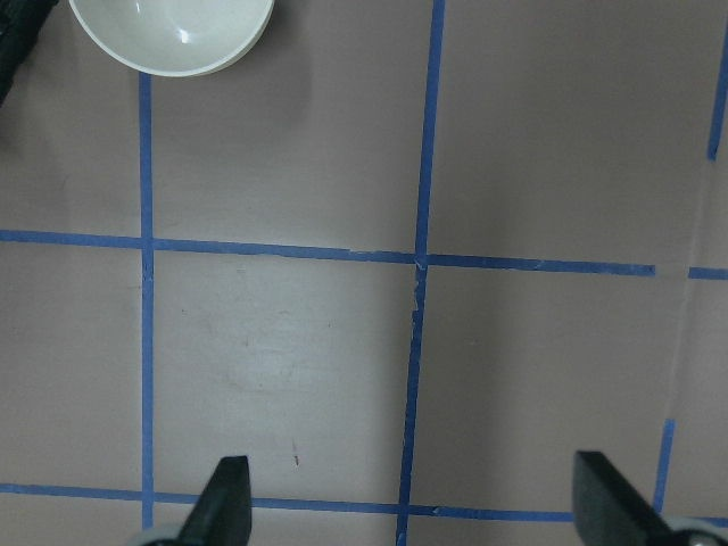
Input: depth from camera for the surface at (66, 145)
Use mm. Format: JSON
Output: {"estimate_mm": 449}
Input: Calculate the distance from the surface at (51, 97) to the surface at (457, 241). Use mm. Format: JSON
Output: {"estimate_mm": 367}
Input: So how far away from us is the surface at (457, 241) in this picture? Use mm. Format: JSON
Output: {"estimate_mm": 462}
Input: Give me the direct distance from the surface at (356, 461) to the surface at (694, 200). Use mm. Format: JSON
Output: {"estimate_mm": 380}
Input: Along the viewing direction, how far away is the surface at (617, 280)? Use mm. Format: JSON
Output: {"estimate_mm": 467}
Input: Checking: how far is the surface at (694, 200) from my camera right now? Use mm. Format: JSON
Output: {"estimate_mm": 457}
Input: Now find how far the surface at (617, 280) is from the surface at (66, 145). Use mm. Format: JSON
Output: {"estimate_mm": 492}
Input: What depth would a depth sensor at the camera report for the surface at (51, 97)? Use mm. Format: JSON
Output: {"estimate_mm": 444}
